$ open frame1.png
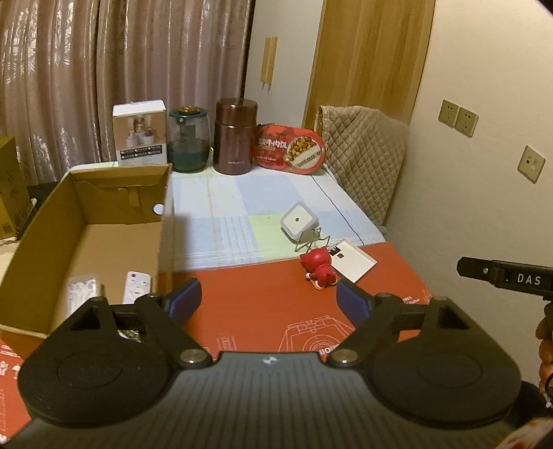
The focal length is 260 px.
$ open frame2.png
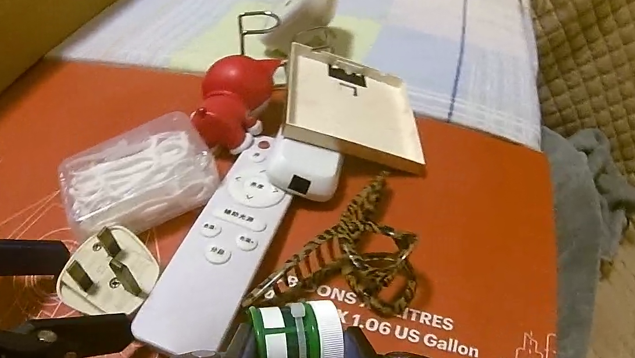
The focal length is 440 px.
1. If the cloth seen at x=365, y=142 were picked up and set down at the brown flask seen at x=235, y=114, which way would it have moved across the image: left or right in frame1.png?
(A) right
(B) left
B
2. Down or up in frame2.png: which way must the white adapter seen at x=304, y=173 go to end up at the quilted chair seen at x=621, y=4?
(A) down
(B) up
B
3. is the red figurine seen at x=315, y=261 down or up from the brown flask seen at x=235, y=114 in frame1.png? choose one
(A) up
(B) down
B
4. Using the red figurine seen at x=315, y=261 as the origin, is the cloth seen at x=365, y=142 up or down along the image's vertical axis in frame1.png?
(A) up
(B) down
A
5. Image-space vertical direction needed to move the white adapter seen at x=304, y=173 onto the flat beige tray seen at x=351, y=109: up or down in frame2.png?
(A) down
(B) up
B
